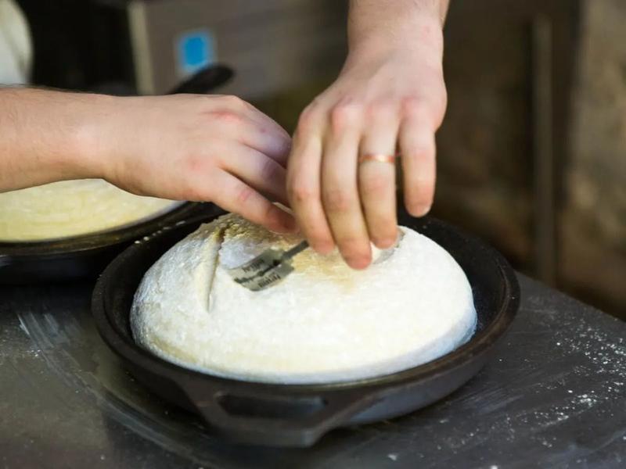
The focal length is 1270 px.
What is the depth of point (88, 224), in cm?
96.9
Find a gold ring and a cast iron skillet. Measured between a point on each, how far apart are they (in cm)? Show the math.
Gold ring: pixel (377, 158), depth ~ 74.2 cm
Cast iron skillet: pixel (308, 401), depth ~ 71.9 cm
Gap across the image ~ 14.5 cm
Depth gap = 74.2 - 71.9 = 2.3 cm
Total distance = sqrt(gap across the image**2 + depth gap**2) = sqrt(14.5**2 + 2.3**2) = 14.7 cm
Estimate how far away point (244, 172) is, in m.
0.814
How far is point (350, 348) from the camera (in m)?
0.770
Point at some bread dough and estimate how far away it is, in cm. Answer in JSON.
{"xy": [300, 309], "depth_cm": 78.5}
